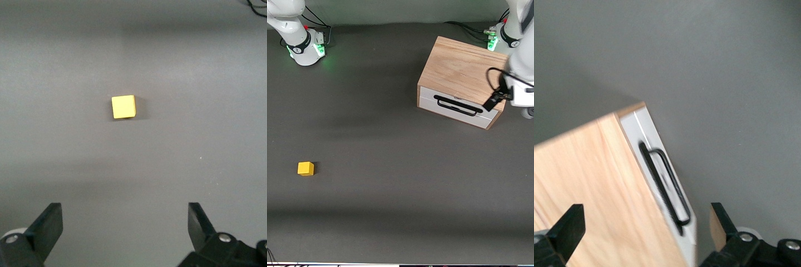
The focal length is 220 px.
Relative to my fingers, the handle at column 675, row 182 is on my right.
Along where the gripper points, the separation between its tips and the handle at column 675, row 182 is 23.0cm.
